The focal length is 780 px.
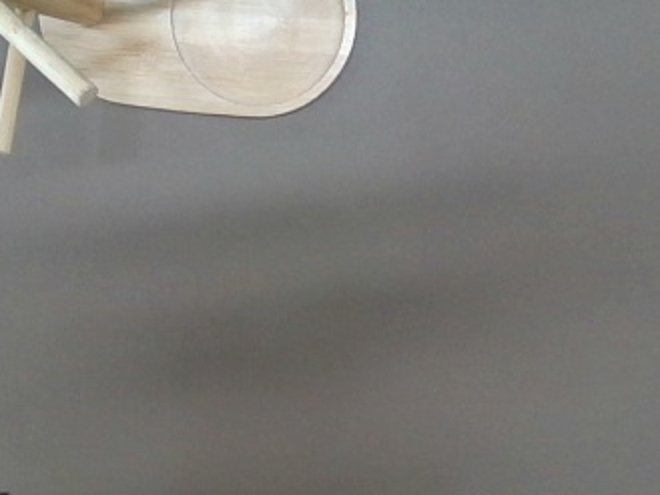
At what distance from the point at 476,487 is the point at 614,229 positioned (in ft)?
0.747

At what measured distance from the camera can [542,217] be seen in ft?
1.901

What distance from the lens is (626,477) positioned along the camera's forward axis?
0.630 metres

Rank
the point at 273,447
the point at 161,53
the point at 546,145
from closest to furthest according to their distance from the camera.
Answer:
1. the point at 161,53
2. the point at 546,145
3. the point at 273,447

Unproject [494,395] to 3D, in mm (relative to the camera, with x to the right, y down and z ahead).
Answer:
(126, 114, 608)

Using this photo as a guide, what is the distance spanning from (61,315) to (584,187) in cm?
39.9

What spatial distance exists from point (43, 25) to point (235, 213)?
7.39 inches

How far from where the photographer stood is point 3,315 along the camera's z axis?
571 mm

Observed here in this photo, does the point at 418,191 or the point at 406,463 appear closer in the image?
the point at 418,191

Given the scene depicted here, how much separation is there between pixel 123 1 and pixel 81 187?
13.6 centimetres

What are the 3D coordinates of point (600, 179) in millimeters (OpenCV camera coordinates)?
(198, -50, 576)

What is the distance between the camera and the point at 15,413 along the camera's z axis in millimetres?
588

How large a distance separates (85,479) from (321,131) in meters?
0.327

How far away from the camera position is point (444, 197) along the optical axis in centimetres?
57.2

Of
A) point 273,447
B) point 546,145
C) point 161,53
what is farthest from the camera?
point 273,447

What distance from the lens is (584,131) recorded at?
567mm

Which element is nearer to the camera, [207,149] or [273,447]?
[207,149]

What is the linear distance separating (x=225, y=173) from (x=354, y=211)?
0.097 meters

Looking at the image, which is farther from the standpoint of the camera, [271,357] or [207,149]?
[271,357]

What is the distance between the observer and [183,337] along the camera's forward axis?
1.913ft

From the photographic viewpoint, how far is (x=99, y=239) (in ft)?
1.848

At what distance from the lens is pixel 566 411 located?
61.5 centimetres

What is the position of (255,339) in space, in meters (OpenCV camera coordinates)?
(-0.056, 0.069, 0.587)
